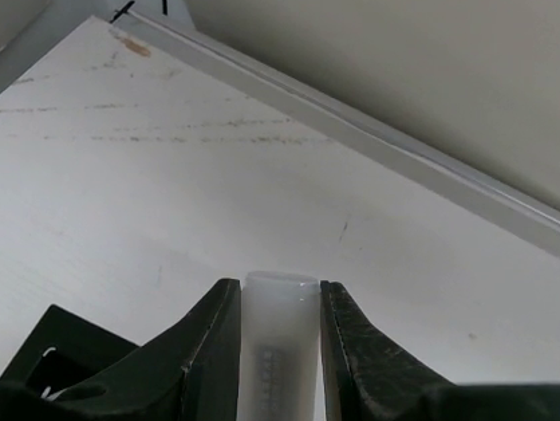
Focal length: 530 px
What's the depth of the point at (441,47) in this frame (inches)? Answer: About 14in
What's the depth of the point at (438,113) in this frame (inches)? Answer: About 16in
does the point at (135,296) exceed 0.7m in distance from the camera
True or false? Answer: False
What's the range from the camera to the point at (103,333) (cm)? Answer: About 21cm
